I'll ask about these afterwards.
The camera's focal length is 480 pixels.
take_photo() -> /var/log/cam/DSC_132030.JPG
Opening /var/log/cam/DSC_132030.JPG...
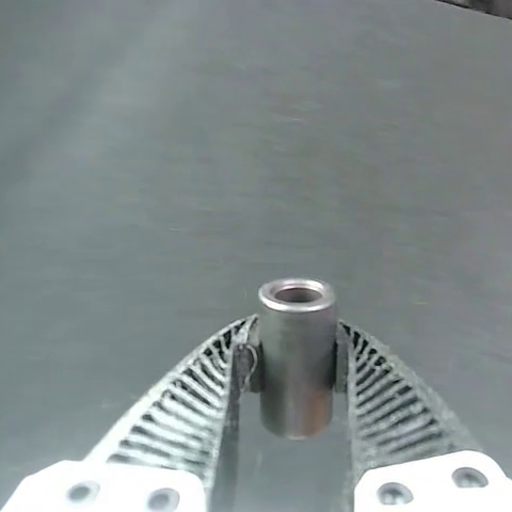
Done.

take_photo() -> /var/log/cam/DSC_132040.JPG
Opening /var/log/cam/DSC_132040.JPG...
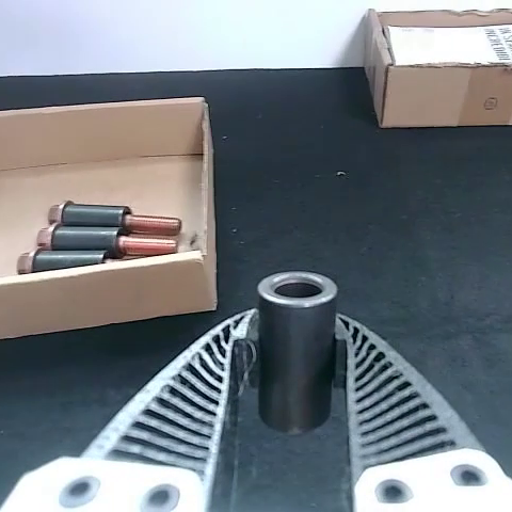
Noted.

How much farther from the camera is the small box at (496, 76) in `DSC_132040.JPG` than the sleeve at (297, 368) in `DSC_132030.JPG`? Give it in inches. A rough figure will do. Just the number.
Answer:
10
